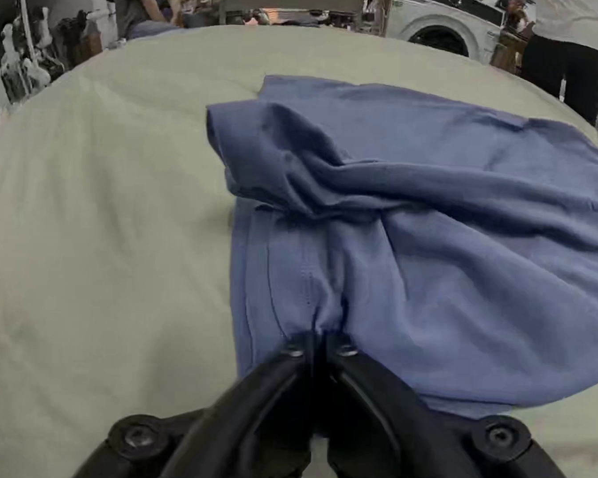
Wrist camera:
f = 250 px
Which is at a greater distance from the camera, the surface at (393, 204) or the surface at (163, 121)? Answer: That would be the surface at (163, 121).
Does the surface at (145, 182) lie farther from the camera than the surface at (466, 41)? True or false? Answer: false
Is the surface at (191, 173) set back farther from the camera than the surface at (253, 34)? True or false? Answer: false
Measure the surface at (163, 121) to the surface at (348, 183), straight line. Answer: Roughly 17.4 cm in a straight line.
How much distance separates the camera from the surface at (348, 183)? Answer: Roughly 16.4 cm from the viewpoint.
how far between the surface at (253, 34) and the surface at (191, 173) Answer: About 58.7 cm, straight-line.
